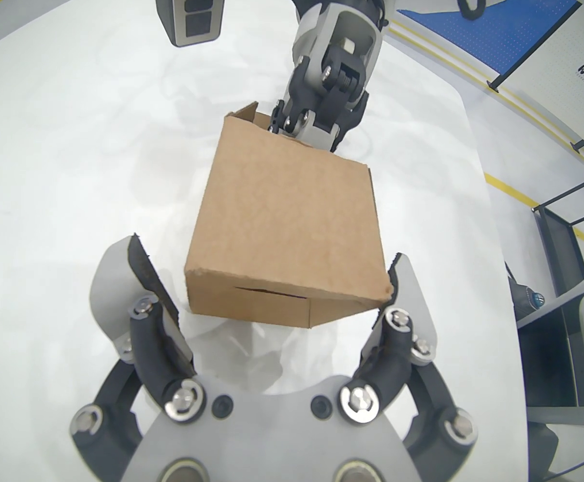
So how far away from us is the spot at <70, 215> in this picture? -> Maybe 13.1 cm.
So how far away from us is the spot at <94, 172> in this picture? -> Maybe 14.8 cm.
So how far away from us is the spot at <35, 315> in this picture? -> Maybe 10.4 cm.
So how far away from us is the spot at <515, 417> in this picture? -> Maybe 19.4 cm.
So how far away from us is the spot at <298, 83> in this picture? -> Maybe 12.5 cm.
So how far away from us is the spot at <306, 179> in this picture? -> Maybe 10.6 cm.
